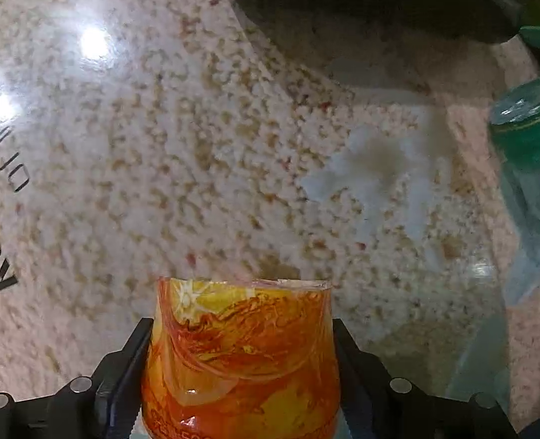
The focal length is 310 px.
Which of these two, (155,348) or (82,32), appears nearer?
(155,348)

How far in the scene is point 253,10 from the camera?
0.133 meters

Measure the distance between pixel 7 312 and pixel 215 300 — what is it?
130mm

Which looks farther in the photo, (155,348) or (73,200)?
(73,200)

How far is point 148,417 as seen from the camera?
0.217 feet

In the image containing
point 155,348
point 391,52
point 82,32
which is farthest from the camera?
point 391,52

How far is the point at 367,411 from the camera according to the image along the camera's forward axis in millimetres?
68

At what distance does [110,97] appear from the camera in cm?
12.0

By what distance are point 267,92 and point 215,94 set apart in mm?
24

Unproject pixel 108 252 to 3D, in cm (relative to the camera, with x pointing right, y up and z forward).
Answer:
(-7.0, -1.4, 12.1)

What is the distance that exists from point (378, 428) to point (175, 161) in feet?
0.404

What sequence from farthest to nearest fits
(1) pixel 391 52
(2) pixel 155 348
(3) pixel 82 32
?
(1) pixel 391 52, (3) pixel 82 32, (2) pixel 155 348

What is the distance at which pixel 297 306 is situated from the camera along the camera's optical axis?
0.238ft

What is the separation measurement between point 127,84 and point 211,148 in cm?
5.2

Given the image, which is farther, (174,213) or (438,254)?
(438,254)

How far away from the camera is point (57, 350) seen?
114 millimetres

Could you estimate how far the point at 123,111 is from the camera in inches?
4.78

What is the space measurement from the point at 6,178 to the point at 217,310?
0.131 meters

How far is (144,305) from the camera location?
124 millimetres

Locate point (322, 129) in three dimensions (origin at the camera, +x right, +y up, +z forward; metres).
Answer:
(0.025, 0.043, 0.139)

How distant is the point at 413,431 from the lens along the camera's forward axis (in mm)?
56

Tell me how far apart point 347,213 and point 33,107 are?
0.165 metres

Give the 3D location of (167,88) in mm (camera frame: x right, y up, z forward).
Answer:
(-45, 61, 125)
